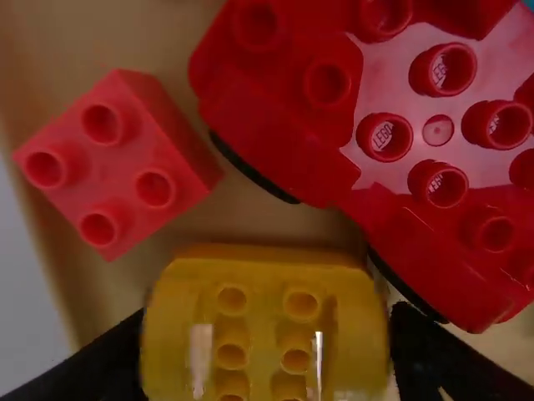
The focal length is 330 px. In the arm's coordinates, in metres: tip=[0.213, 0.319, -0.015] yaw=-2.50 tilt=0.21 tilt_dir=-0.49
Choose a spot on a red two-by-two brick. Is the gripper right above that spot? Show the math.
Red two-by-two brick: pixel (116, 162)
Going straight down, the gripper lands at: (275, 322)
Gap right in the picture ≈ -0.033 m
Gap up in the picture ≈ 0.049 m
Picture right, in the arm's axes = (cos(yaw), sin(yaw)) = (cos(-2.50), sin(-2.50)) = (-0.801, -0.598)
Picture up, in the arm's axes = (-sin(yaw), cos(yaw)) = (0.598, -0.801)
Move = gap right * picture right + gap up * picture up = -0.033 * (-0.801, -0.598) + 0.049 * (0.598, -0.801) = (0.056, -0.020) m
Target = tip + move = (0.213, 0.319) + (0.056, -0.020) = (0.269, 0.299) m
Distance to move = sqrt(0.056^2 + (-0.020)^2) = 0.059 m
Lined up (within 0.02 m)? 0.059 >= 0.02, so no
